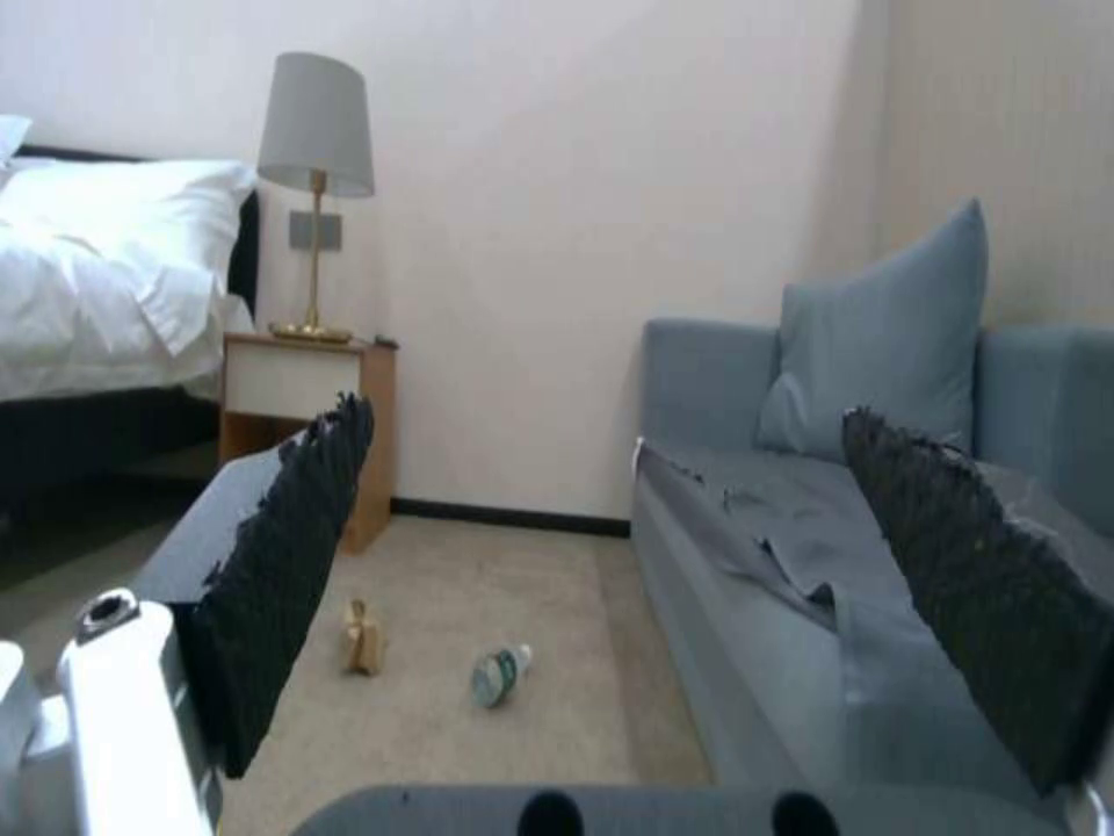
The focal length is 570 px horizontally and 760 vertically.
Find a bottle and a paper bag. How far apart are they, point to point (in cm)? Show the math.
Bottle: at (500, 674), depth ≈ 99.0 cm
Paper bag: at (364, 636), depth ≈ 105.0 cm
Difference in the image plane ≈ 26.1 cm
Depth difference = 105.0 - 99.0 = 6.0 cm
Distance = √(difference in the image plane² + depth difference²) = √(26.1² + 6.0²) = 26.8 cm
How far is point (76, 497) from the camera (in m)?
1.865
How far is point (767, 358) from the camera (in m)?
1.790
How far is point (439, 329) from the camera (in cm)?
196.4
